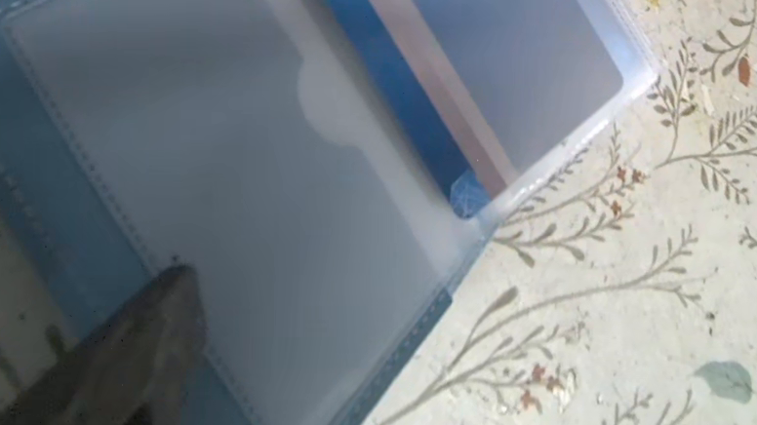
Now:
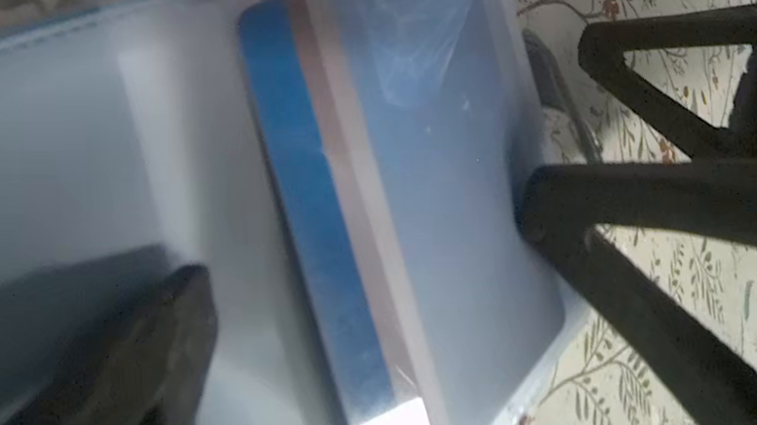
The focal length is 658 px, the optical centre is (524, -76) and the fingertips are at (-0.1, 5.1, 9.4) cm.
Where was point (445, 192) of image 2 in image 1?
out of view
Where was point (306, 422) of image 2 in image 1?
[396, 151]
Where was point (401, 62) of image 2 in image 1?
out of view
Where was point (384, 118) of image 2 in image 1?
out of view
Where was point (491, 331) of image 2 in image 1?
[546, 93]
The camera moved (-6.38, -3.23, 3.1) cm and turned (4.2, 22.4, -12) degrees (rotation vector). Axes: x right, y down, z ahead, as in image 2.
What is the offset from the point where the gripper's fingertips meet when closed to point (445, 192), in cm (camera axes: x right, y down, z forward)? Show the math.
In image 1: out of view, so can't triangulate
Depth ≈ 12.3 cm
Right of the camera ≈ -1.5 cm
Down from the camera ≈ 4.7 cm
From the fingertips = (right, down, depth) − fingertips = (-1.5, 4.7, 12.3) − (-0.1, 5.1, 9.4) = (-1.4, -0.4, 2.9) cm
Is that point where the fingertips would close? no
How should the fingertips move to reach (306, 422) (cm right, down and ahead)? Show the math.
In image 1: (396, 151)
Lens distortion: small
Corrected for the turn = (396, 151) rotated by (-4.2, -22.4, 12) degrees = (16, 188)
Parallax in x = 16 − 306 = -290 px
Pixels from centre = 16 − 524 = -508 px
Depth = (focal length × move right − pixels from centre × move ahead) / parallax = (658 × (-6.38) − (-508) × 3.1) / (-290) = (-4198.04 − (-1574.8)) / (-290) = -2623.24 / (-290) = 9.0 cm
Right of the camera ≈ -3.0 cm
Down from the camera ≈ 6.4 cm
From the fingertips = (right, down, depth) − fingertips = (-3.0, 6.4, 9.0) − (-0.1, 5.1, 9.4) = (-2.9, 1.3, -0.4) cm
Is that point where the fingertips would close? maybe
